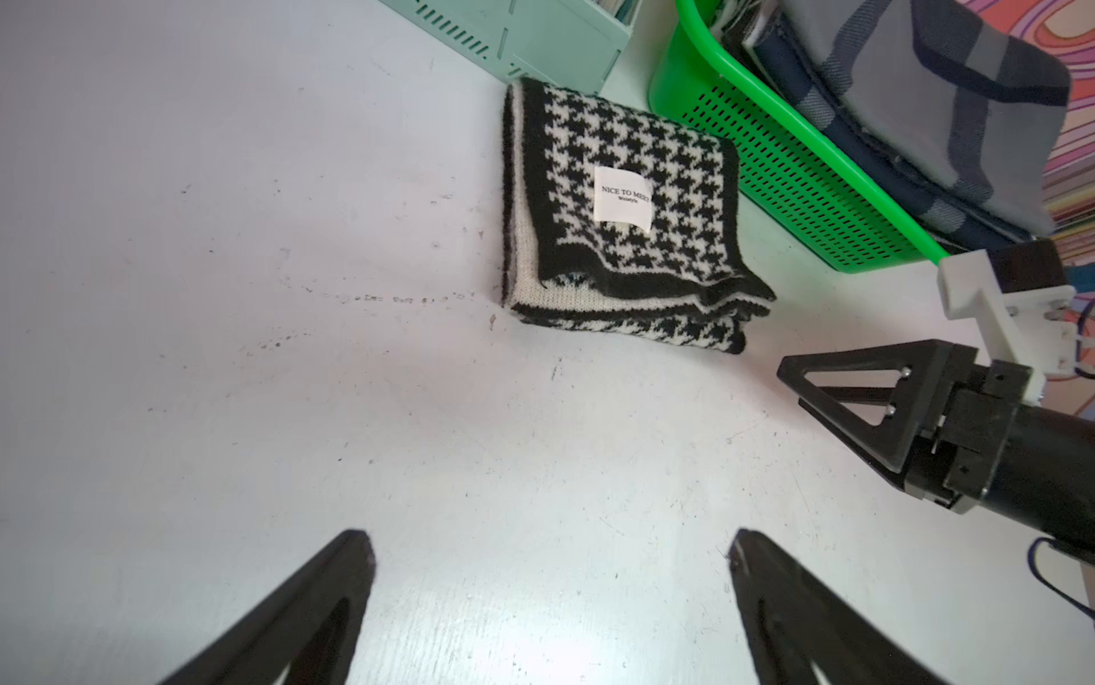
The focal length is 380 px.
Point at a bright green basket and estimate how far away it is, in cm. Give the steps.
Position in the image: (804, 181)
Opposite edges: (671, 39), (877, 268)
Apparent span = √((877 - 671)² + (268 - 39)²) = 308 px
Actual span ≈ 29.8 cm
Depth = focal length · actual span / apparent span = 380 · 29.8 / 308 = 36.8 cm
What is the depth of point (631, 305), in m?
0.254
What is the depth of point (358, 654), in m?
0.199
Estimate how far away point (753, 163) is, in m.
0.362
